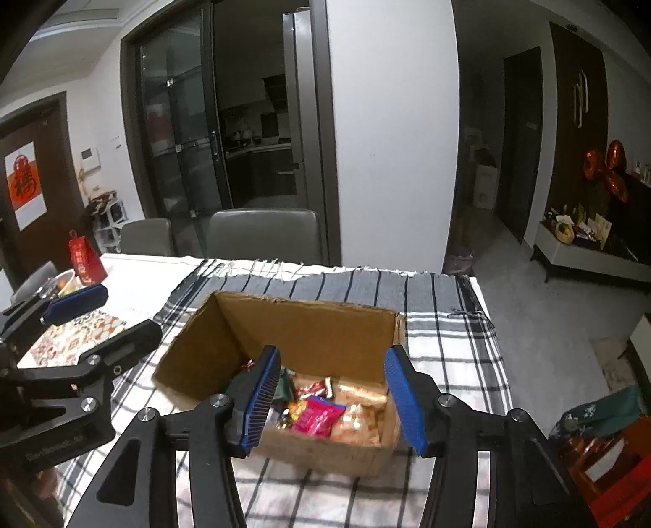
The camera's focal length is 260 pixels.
foreground pick, pixel (294, 103) vs pixel (141, 308): pixel (141, 308)
viewer distance to pixel (135, 397): 31.5 cm
farther one between pixel (248, 360) and pixel (507, 107): pixel (507, 107)
pixel (364, 150) z-depth: 115.0 cm
depth of pixel (374, 314): 26.1 cm
